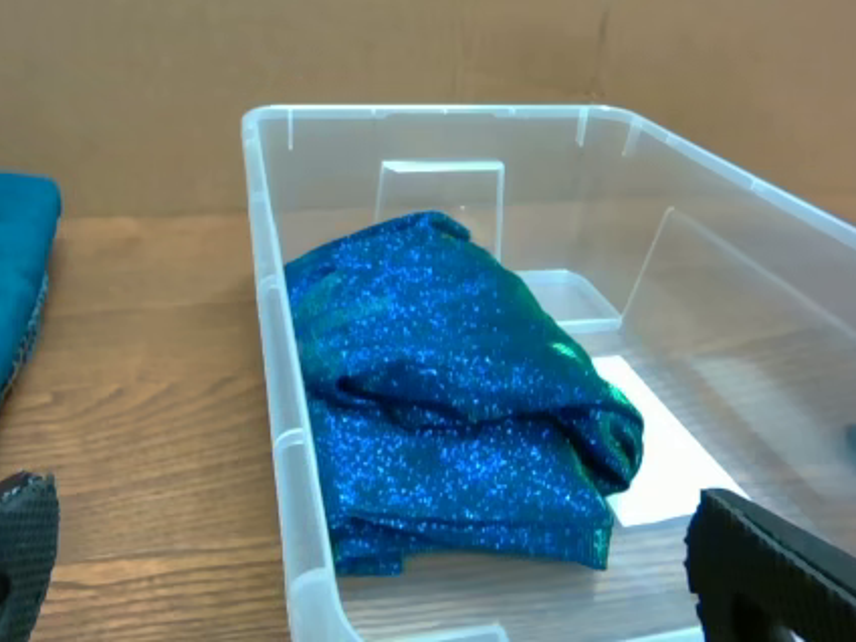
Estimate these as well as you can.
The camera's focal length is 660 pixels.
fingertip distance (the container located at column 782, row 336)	13.0 inches
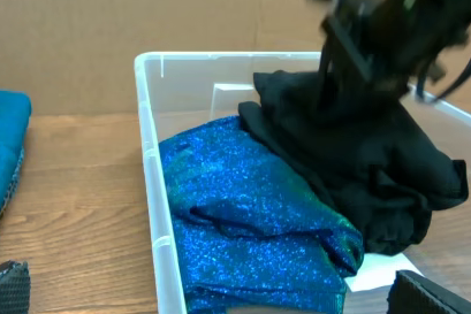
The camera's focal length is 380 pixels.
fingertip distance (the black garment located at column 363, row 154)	9.9 inches
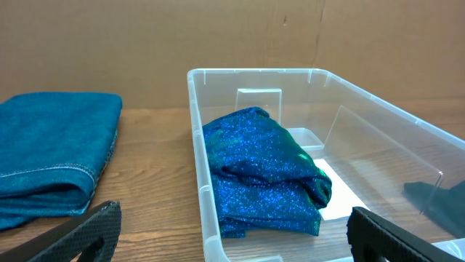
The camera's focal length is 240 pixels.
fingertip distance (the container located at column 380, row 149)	13.1 inches
